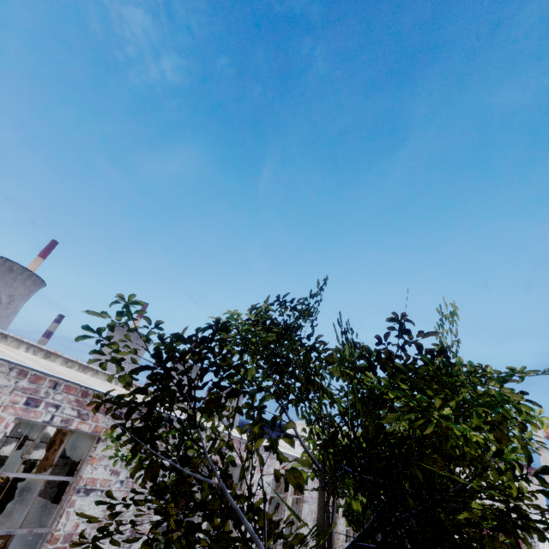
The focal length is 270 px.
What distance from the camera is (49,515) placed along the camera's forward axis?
13.2 m

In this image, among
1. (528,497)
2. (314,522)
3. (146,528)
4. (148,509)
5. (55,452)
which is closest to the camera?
(148,509)

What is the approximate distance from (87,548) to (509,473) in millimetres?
4290

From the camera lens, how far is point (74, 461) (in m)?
15.6

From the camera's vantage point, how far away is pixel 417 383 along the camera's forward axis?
3.44 metres

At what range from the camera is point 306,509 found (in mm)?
13781

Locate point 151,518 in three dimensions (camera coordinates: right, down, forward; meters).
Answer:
(-2.99, 5.92, 6.66)

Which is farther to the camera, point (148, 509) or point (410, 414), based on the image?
point (148, 509)

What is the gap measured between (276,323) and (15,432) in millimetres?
27831

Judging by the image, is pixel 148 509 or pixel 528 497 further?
pixel 528 497

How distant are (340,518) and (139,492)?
20.8 m

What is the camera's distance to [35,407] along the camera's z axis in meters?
4.95

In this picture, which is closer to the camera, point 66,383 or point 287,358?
point 287,358

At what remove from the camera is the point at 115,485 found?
6012mm

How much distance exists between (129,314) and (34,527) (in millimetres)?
8981

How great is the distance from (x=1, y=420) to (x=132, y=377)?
11.4ft

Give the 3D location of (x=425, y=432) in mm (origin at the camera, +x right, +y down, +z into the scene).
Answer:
(1222, 1277, 2215)

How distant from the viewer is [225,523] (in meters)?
3.63

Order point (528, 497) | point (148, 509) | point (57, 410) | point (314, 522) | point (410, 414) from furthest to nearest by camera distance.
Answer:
point (314, 522)
point (57, 410)
point (528, 497)
point (148, 509)
point (410, 414)

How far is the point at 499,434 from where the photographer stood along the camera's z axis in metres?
3.23

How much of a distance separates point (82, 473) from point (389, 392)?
6.20 m

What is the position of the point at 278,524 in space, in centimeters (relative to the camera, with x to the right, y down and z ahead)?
(7, 455, 500)

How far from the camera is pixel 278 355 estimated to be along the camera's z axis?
437 centimetres
